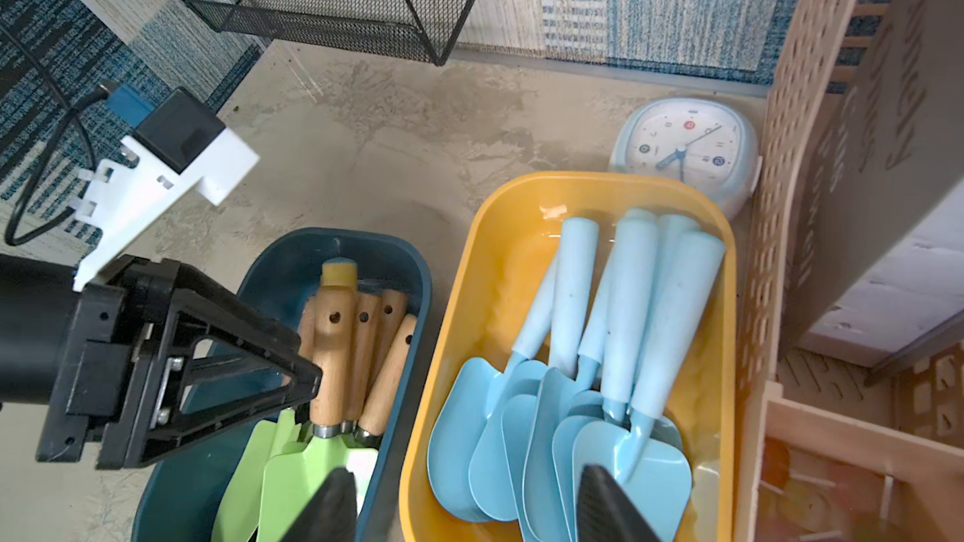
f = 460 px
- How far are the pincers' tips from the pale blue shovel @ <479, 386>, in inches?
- around 8.4 inches
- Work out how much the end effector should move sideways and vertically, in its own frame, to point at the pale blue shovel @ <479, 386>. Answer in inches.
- right 0.3 inches, then down 5.0 inches
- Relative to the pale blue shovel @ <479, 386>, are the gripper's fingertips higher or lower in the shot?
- lower
